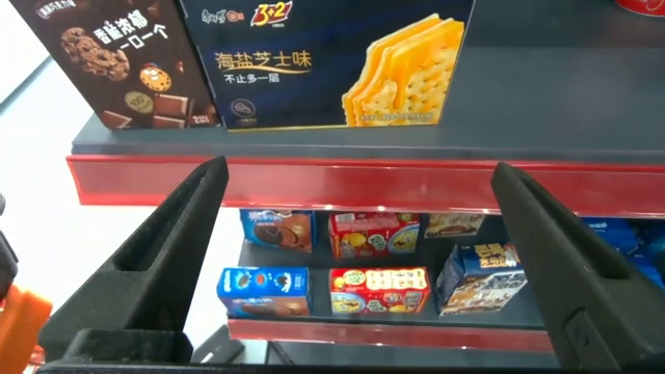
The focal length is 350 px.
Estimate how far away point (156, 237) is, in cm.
9.1
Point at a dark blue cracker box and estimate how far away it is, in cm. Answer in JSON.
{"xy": [260, 291], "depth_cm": 50.8}
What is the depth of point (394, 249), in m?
0.600
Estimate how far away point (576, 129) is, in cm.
25.3
